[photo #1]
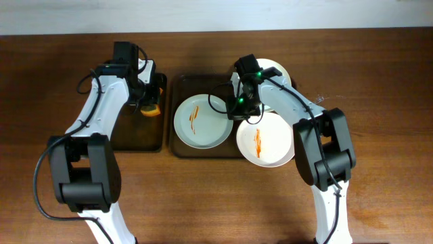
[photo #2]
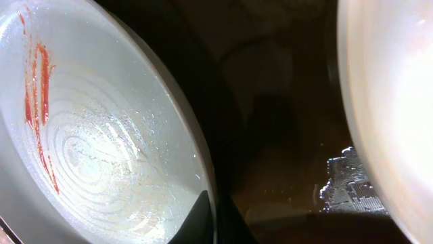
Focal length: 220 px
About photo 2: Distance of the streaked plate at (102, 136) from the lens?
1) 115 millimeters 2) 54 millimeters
1) 115 millimeters
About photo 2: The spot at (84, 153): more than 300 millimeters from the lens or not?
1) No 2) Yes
1) No
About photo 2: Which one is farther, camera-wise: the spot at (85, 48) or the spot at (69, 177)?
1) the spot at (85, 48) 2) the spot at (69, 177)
2) the spot at (69, 177)
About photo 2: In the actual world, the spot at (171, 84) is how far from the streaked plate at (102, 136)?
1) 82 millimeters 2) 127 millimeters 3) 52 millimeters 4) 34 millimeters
3) 52 millimeters
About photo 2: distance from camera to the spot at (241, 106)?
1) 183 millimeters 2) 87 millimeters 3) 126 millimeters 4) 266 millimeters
2) 87 millimeters
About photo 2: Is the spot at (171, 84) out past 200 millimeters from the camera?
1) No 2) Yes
1) No
